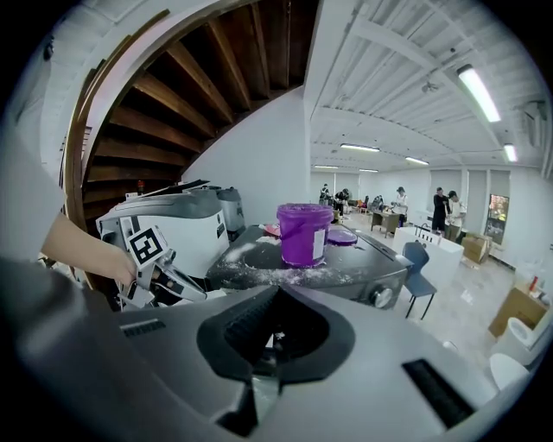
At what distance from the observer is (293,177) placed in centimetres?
166.6

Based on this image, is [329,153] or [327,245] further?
[329,153]

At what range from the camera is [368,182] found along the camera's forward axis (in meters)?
4.647

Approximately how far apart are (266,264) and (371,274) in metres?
0.296

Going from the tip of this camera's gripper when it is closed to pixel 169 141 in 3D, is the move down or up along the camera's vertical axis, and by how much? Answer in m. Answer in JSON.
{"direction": "up", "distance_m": 0.827}

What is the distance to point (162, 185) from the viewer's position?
56.38 inches

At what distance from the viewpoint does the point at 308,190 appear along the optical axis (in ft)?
5.976

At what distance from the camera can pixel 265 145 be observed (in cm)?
150.8

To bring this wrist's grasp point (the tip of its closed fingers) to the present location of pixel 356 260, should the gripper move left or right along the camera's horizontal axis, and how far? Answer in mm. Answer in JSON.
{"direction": "right", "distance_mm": 251}

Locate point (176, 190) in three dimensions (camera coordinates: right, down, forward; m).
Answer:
(-0.525, -0.159, 0.551)

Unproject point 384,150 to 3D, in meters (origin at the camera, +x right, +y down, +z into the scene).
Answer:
(3.477, -2.376, 3.345)

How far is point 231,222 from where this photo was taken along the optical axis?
3.921 ft

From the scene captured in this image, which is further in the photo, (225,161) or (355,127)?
(355,127)

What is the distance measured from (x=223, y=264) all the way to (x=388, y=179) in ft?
20.235

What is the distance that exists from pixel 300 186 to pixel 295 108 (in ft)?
3.486

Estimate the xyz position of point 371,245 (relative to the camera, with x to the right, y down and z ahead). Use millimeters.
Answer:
(380, 100, 469)

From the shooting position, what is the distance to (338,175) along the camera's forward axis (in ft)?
15.161

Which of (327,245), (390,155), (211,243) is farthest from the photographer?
(390,155)

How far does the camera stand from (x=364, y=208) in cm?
474.1

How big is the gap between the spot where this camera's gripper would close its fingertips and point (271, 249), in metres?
0.366

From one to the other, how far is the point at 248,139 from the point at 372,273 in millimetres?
1779

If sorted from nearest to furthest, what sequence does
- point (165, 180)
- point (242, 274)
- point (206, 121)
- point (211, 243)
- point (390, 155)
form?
point (242, 274), point (211, 243), point (206, 121), point (165, 180), point (390, 155)

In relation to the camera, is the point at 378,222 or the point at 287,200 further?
the point at 378,222

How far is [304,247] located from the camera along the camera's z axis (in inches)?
13.43

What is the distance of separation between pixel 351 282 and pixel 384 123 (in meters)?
3.440

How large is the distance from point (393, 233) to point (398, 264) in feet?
15.429

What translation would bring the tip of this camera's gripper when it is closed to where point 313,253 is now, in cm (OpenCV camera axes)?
(9.8, 3.5, 23.9)
